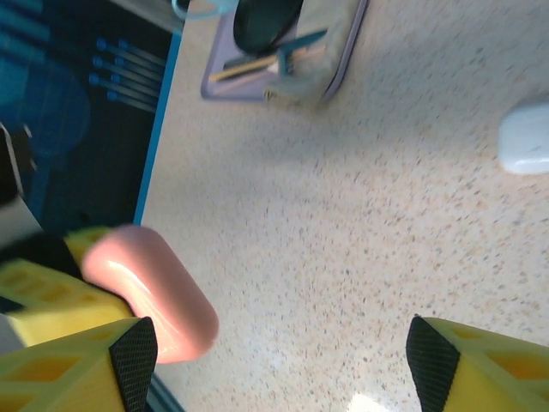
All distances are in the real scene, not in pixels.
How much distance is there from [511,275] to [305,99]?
22.7 centimetres

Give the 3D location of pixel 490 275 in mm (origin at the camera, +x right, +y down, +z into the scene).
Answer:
(145, 45, 225)

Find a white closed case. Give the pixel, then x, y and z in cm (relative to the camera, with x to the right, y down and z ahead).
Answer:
[524, 137], at (15.4, -4.4, 20.5)

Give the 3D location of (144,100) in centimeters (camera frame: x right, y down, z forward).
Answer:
(-29.6, -24.5, 75.3)

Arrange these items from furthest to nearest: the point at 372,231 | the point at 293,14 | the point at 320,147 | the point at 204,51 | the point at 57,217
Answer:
1. the point at 57,217
2. the point at 204,51
3. the point at 293,14
4. the point at 320,147
5. the point at 372,231

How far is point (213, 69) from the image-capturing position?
56.2 centimetres

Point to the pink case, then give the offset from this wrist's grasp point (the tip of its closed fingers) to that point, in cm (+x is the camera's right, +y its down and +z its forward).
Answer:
[150, 292], offset (-4.6, -0.5, 2.6)

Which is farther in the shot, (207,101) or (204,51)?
(204,51)

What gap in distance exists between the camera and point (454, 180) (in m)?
0.25

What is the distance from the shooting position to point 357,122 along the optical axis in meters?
0.33

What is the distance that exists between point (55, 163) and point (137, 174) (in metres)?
0.16

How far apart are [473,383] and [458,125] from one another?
0.786 ft

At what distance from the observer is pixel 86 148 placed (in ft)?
2.25

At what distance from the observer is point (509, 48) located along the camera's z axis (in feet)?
0.78

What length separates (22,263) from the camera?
14.3cm

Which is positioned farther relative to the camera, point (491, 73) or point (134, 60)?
point (134, 60)

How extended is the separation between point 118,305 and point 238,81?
16.85 inches

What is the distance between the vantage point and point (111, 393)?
7.1 centimetres

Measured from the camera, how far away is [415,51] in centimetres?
29.4
